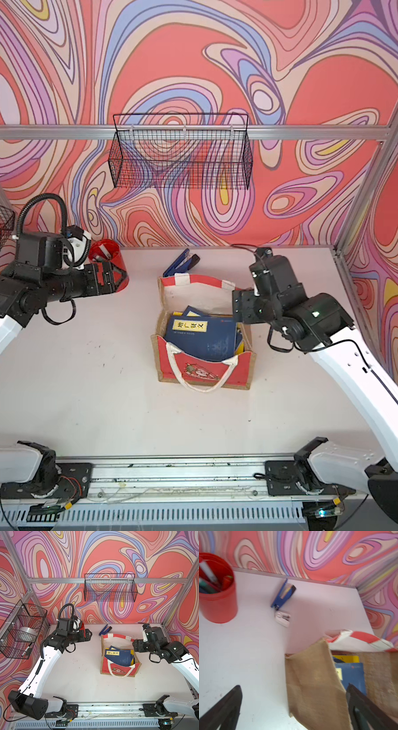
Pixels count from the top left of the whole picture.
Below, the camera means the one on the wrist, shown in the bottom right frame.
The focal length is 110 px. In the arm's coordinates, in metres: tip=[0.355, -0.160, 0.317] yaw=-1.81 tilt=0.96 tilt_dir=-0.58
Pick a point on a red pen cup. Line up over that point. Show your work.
Red pen cup: at (210, 599)
Going straight down, the gripper lands at: (251, 683)
Error right in the image ≈ -0.124 m
Error up in the image ≈ 0.162 m
Image right, in the arm's axes = (cos(yaw), sin(yaw)) = (cos(-1.81), sin(-1.81)) = (-0.237, -0.972)
Image up, in the arm's axes = (-sin(yaw), cos(yaw)) = (0.972, -0.237)
Move = error right × image right + error up × image up = -0.124 × (-0.237, -0.972) + 0.162 × (0.972, -0.237) = (0.187, 0.082) m
New position = tip + move = (0.355, -0.160) + (0.187, 0.082) = (0.542, -0.078) m
Distance to move = √(0.187² + 0.082²) = 0.204 m
Already lined up (within 0.02 m)? 0.204 ≥ 0.02, so no
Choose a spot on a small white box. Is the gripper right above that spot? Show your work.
Small white box: at (283, 618)
Going straight down, the gripper lands at: (251, 683)
Error right in the image ≈ 0.085 m
Error up in the image ≈ 0.217 m
Image right, in the arm's axes = (cos(yaw), sin(yaw)) = (cos(-1.81), sin(-1.81)) = (-0.237, -0.972)
Image up, in the arm's axes = (-sin(yaw), cos(yaw)) = (0.972, -0.237)
Move = error right × image right + error up × image up = 0.085 × (-0.237, -0.972) + 0.217 × (0.972, -0.237) = (0.191, -0.134) m
New position = tip + move = (0.355, -0.160) + (0.191, -0.134) = (0.546, -0.294) m
Distance to move = √(0.191² + (-0.134)²) = 0.233 m
Lined up (within 0.02 m)? 0.233 ≥ 0.02, so no
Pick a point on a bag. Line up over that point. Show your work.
Bag: at (314, 682)
Going straight down, the gripper lands at: (251, 683)
Error right in the image ≈ 0.124 m
Error up in the image ≈ 0.003 m
Image right, in the arm's axes = (cos(yaw), sin(yaw)) = (cos(-1.81), sin(-1.81)) = (-0.237, -0.972)
Image up, in the arm's axes = (-sin(yaw), cos(yaw)) = (0.972, -0.237)
Move = error right × image right + error up × image up = 0.124 × (-0.237, -0.972) + 0.003 × (0.972, -0.237) = (-0.026, -0.121) m
New position = tip + move = (0.355, -0.160) + (-0.026, -0.121) = (0.329, -0.281) m
Distance to move = √((-0.026)² + (-0.121)²) = 0.124 m
Already lined up (within 0.02 m)? 0.124 ≥ 0.02, so no
